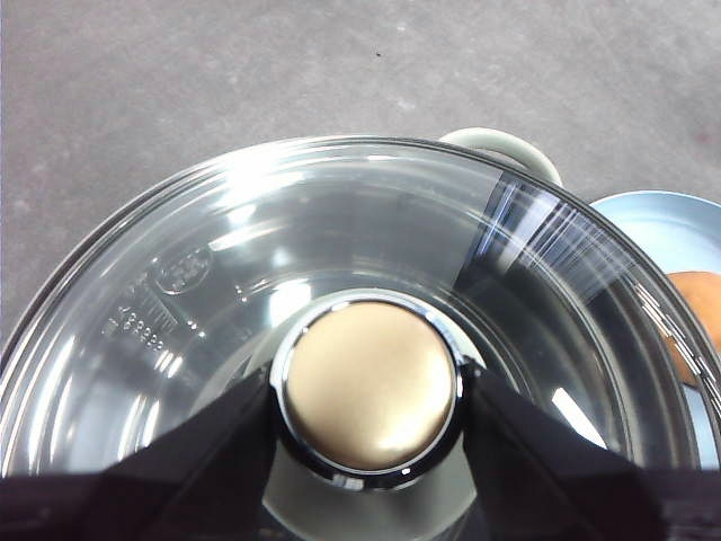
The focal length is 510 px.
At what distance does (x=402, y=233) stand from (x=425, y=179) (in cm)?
2.3

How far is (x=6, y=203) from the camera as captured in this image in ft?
1.190

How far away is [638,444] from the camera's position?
0.596ft

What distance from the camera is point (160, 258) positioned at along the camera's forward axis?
18.3cm

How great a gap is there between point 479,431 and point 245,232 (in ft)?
0.401

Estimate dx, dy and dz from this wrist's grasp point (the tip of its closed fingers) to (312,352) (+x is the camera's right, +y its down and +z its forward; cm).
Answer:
(-1.2, -0.9, -2.3)

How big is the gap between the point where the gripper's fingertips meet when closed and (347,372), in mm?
26

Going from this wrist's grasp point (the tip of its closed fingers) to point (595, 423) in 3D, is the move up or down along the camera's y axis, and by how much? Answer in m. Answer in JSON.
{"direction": "down", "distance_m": 0.029}

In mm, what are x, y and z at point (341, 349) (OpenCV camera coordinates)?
(-6, 17, 110)

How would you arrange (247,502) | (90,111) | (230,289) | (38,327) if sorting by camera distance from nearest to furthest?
(247,502)
(38,327)
(230,289)
(90,111)

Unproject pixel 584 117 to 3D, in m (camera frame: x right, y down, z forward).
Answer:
(0.176, -0.126, 0.421)

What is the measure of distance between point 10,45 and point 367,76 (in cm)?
30.4

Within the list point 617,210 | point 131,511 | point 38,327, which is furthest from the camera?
point 617,210

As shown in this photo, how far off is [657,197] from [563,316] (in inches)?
8.96

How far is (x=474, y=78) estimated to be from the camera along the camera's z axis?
436 mm

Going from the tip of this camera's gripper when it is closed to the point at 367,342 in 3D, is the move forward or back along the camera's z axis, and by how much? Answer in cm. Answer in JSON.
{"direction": "back", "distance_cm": 2.2}

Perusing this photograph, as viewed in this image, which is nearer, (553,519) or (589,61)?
(553,519)

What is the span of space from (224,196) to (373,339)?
0.103 metres

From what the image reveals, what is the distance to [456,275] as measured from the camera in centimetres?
20.4

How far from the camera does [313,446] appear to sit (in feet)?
0.336

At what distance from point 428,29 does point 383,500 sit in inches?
17.39

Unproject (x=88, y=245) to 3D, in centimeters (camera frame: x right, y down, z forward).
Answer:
(-9.3, -0.9, 17.0)

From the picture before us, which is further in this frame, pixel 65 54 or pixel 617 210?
pixel 65 54

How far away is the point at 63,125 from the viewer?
0.394 meters

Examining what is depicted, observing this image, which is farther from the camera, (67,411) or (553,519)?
(67,411)

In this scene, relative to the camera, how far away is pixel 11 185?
1.212ft

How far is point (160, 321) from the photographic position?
0.188m
